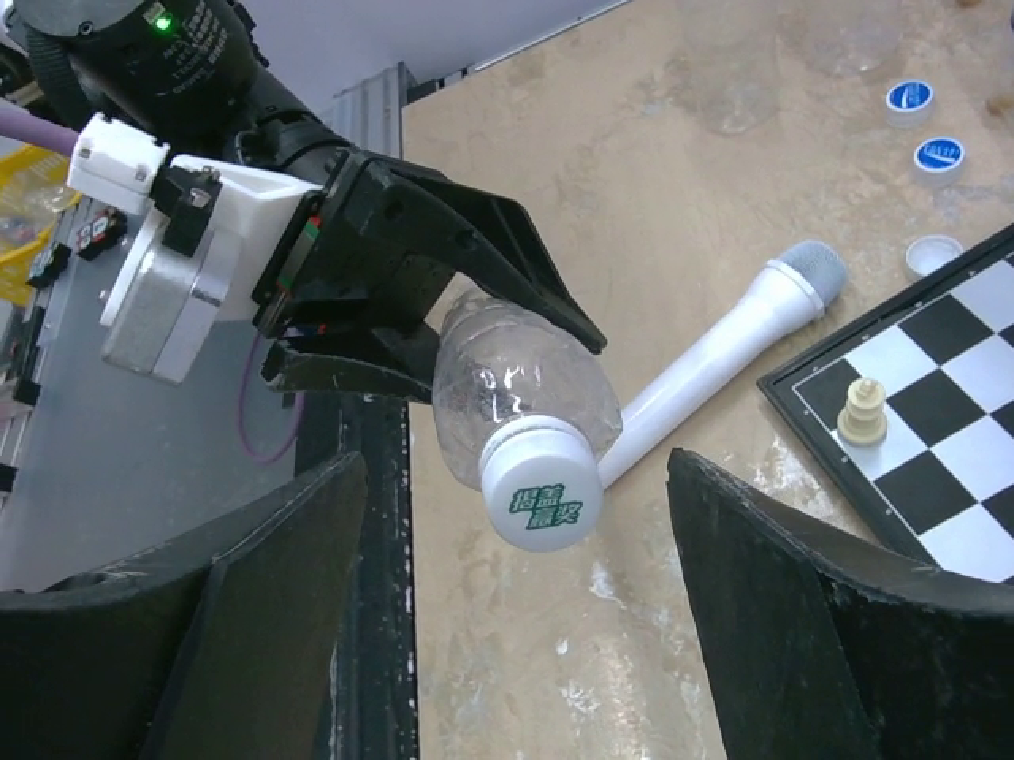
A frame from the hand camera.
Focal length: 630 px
Operator: If a robot asked for the item further right, in the camera's view, chose wrongly, which did it take, the cap at pixel (536,466) or the white microphone at pixel (797,284)?
Robot: the cap
Operator: If you slide a card upward over the picture from the bottom, which of the bottle at pixel (526,407) or the white microphone at pixel (797,284) disappears sooner?
Robot: the bottle
Operator: Suppose the robot spins its wrist half a turn around the camera's viewing axis. Would the bottle at pixel (526,407) then appear right or left of the white microphone at pixel (797,284)?
Robot: right
Operator: At the same range, which of the bottle at pixel (526,407) or the cap at pixel (536,466) would return fewer points to a depth camera?
Robot: the cap
Operator: If a report wrongly lists one of the bottle at pixel (526,407) or the cap at pixel (536,466) as the smaller, which one does it list?
Robot: the bottle
